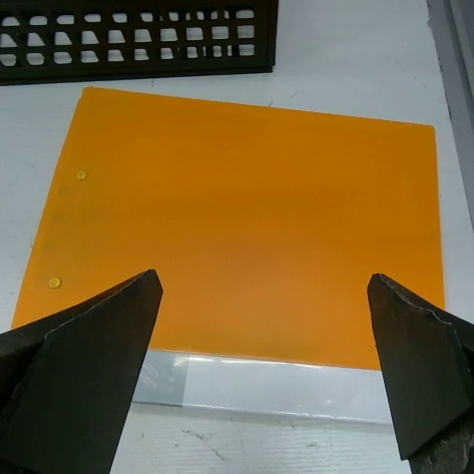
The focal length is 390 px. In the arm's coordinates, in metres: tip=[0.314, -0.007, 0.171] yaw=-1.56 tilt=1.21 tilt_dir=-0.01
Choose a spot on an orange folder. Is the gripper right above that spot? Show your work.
Orange folder: at (240, 228)
Going straight down, the gripper lands at: (261, 324)
Error right in the image ~ -0.018 m
Error up in the image ~ 0.073 m
Image right, in the arm's axes = (cos(yaw), sin(yaw)) = (cos(-1.56), sin(-1.56)) = (0.011, -1.000)
Image up, in the arm's axes = (-sin(yaw), cos(yaw)) = (1.000, 0.011)
Move = error right * image right + error up * image up = -0.018 * (0.011, -1.000) + 0.073 * (1.000, 0.011) = (0.073, 0.019) m
Goal = tip + move = (0.314, -0.007) + (0.073, 0.019) = (0.387, 0.012) m
Distance to move = sqrt(0.073**2 + 0.019**2) = 0.075 m
Lined up (within 0.02 m)? 0.075 >= 0.02, so no
